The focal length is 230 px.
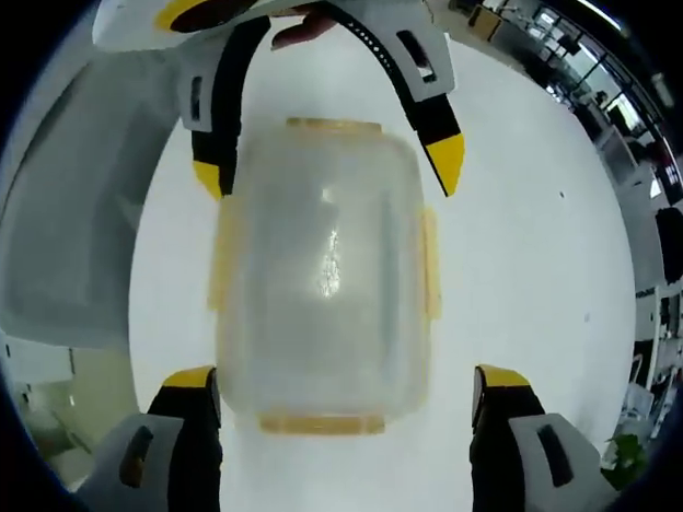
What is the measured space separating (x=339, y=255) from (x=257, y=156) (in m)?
0.125

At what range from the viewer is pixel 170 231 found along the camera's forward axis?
17.5cm

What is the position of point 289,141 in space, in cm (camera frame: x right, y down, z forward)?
(-5.2, -11.4, 20.6)

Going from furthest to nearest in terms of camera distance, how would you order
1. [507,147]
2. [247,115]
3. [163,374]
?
[507,147] → [247,115] → [163,374]

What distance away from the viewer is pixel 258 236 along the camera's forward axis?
0.181 m

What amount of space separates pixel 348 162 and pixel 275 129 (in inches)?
3.45

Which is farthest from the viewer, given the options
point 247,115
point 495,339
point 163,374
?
point 247,115

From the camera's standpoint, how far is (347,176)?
202mm

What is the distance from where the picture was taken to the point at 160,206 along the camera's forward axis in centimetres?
17.9

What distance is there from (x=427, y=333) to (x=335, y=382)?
0.277 feet

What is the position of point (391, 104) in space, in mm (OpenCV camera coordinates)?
(60, -185, 235)

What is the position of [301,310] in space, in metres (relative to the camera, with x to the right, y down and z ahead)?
(-0.030, 0.041, 0.171)

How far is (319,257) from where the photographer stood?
181 millimetres

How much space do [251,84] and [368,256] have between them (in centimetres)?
27.2

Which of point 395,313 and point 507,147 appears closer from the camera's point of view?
point 395,313

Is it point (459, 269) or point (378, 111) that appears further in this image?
point (378, 111)

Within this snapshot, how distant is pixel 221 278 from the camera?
0.557ft

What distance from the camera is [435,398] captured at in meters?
0.162

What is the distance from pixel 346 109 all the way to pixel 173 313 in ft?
0.884

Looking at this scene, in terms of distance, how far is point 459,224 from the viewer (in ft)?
0.666

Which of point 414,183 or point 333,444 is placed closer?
point 333,444

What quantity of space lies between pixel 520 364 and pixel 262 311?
0.265m

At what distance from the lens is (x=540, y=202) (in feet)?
0.758
